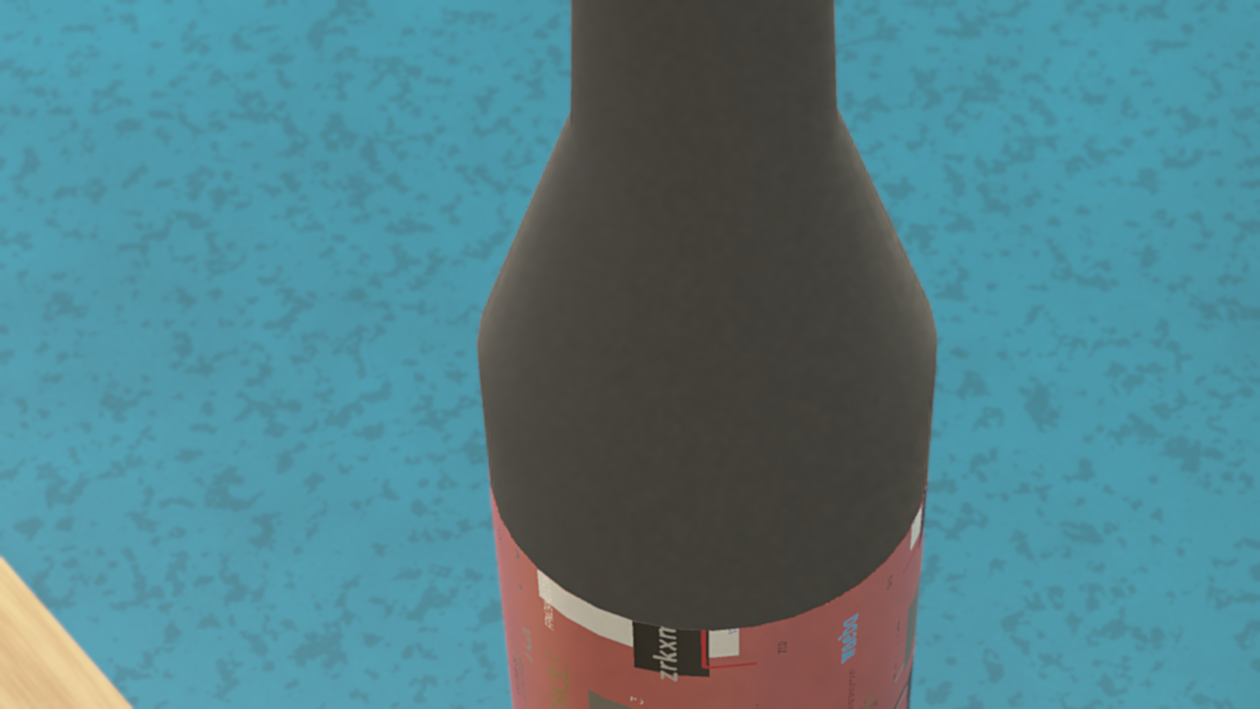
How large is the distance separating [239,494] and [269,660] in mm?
40

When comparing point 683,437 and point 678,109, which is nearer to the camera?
point 678,109

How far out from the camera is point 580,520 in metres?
0.349

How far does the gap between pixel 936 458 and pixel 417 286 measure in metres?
0.112

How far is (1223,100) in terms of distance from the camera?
59.0 centimetres

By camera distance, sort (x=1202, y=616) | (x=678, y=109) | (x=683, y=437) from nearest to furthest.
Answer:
(x=678, y=109) → (x=683, y=437) → (x=1202, y=616)

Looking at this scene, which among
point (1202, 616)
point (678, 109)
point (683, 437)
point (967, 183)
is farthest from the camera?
point (967, 183)

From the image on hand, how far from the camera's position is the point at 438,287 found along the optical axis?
1.835ft

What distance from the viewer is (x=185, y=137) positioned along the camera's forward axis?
0.591 meters

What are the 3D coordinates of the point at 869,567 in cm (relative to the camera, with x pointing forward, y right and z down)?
(36.2, 3.1, 2.8)

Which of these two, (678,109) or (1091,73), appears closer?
(678,109)

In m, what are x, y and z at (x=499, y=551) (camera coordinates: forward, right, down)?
(0.382, -0.018, 0.027)

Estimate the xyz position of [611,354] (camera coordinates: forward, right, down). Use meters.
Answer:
(0.334, -0.002, 0.000)

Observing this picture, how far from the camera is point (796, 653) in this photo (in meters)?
0.365

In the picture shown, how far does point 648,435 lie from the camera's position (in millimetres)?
337

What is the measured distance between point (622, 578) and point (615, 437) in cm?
2.4

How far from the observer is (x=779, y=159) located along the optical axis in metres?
0.319

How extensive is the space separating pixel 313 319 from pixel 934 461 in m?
0.128

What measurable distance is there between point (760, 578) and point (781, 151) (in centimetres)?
6.1

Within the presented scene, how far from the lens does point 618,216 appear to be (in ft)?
1.067

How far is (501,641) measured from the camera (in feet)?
1.640

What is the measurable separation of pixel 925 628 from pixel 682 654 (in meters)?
0.145
